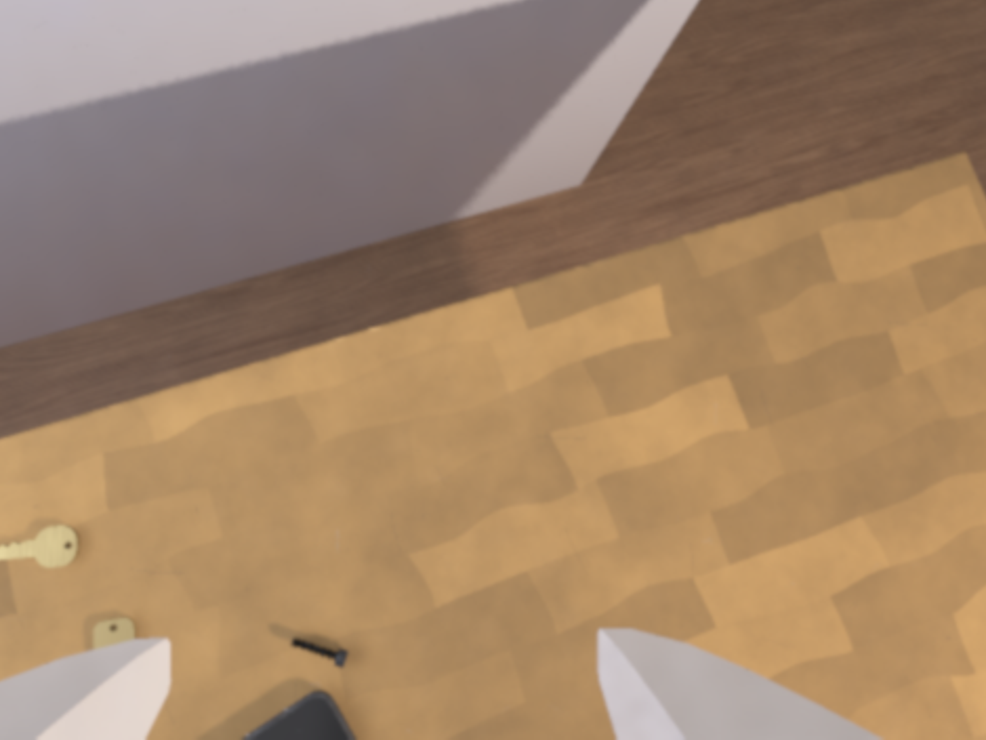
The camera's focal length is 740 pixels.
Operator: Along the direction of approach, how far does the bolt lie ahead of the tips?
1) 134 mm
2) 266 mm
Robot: 2)
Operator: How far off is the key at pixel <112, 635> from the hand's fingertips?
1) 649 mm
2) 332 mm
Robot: 2)
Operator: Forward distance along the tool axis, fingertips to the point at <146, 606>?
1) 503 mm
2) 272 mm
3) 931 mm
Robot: 2)
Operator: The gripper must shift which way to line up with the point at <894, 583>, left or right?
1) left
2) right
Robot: 2)
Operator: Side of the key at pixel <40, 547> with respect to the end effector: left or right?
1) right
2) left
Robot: 2)
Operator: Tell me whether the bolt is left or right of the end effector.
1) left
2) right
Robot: 1)
